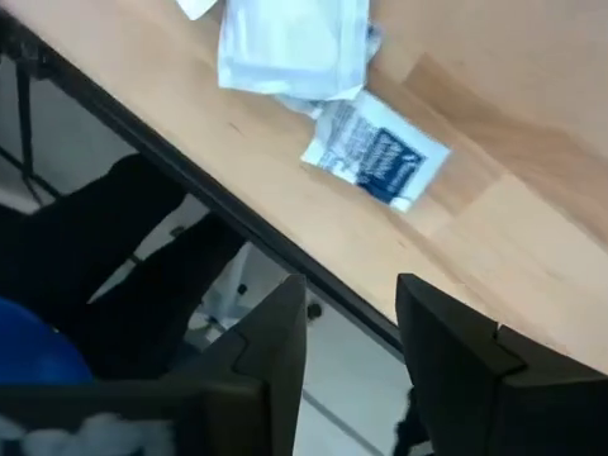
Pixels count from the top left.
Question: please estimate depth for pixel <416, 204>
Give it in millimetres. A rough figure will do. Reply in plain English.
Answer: Pixel <416, 204> is at a depth of 161 millimetres.

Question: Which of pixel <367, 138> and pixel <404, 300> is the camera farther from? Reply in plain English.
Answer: Between pixel <367, 138> and pixel <404, 300>, the one lying at greater depth is pixel <367, 138>.

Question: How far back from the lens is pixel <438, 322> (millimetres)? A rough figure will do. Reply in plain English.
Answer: In this image, the depth of pixel <438, 322> is roughly 78 millimetres.

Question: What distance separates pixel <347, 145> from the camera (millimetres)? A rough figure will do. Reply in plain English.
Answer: From the viewpoint of this photo, pixel <347, 145> is 159 millimetres away.

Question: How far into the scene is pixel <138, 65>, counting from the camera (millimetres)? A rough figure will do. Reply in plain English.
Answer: The z-distance from the camera to pixel <138, 65> is 190 millimetres.

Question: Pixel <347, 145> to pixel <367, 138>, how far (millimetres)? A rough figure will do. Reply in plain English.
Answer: Measured point to point, pixel <347, 145> and pixel <367, 138> are 9 millimetres apart.

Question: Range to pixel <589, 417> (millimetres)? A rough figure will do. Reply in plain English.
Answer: Pixel <589, 417> is at a depth of 42 millimetres.

